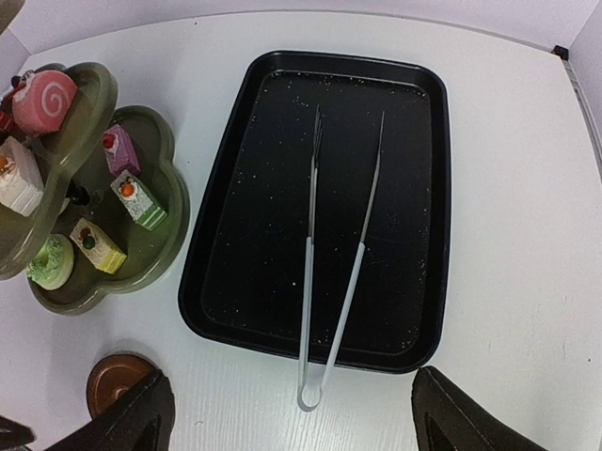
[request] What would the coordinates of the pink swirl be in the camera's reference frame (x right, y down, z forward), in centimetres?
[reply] (-21.3, -10.8, 20.4)
